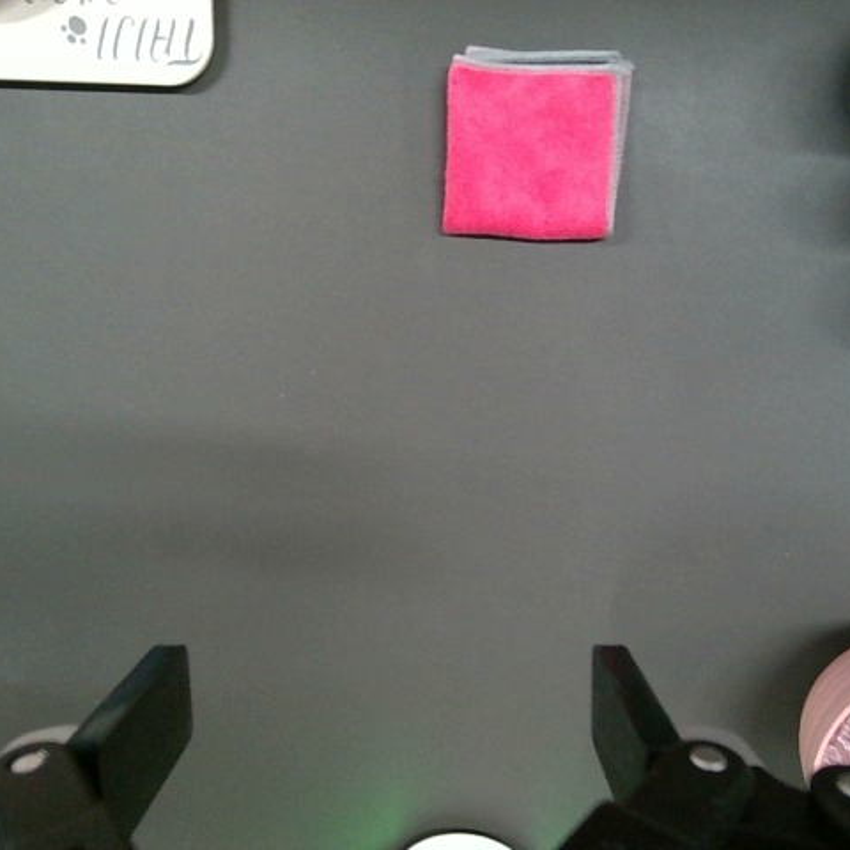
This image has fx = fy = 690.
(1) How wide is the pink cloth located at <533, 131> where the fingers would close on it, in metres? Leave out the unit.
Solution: 0.120
